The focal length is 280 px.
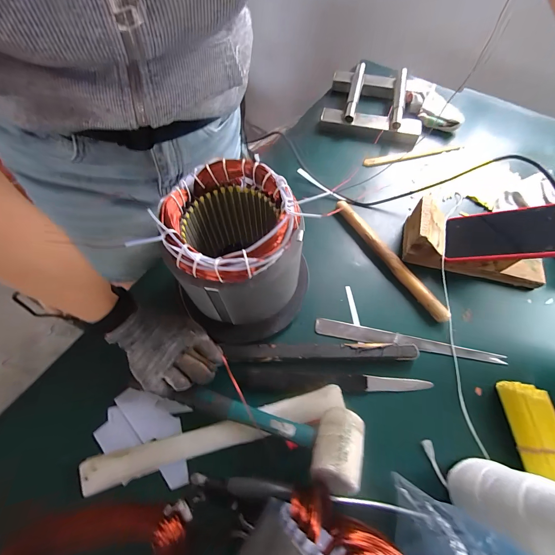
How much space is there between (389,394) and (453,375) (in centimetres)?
8.6

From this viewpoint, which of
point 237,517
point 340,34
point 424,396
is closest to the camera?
point 237,517

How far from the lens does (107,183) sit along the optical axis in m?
0.39

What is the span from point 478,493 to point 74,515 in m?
0.44

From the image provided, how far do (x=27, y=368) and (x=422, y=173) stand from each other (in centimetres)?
143.3

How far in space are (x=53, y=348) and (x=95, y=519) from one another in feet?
3.43

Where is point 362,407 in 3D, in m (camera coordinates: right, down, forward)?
(0.117, 0.179, 0.385)

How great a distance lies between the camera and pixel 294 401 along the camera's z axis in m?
0.35

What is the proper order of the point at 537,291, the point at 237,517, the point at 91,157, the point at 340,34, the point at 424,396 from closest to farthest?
the point at 237,517 < the point at 91,157 < the point at 424,396 < the point at 537,291 < the point at 340,34

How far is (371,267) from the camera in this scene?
45.1 cm

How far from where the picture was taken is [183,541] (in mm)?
287

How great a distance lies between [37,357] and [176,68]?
1.28 m

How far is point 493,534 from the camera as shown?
0.24m

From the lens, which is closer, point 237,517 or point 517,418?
point 237,517

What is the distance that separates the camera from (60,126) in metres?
0.26

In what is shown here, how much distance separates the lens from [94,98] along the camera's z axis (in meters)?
0.24

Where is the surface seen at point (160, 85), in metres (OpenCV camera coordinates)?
(-0.103, -0.169, 0.248)

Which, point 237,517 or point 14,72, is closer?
point 14,72

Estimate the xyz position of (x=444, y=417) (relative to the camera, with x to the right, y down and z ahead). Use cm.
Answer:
(21.0, 17.7, 35.4)

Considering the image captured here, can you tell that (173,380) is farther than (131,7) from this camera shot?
Yes

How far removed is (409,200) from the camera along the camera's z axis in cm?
50.7

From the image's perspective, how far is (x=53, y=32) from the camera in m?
0.16

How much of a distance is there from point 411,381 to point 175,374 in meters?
0.30
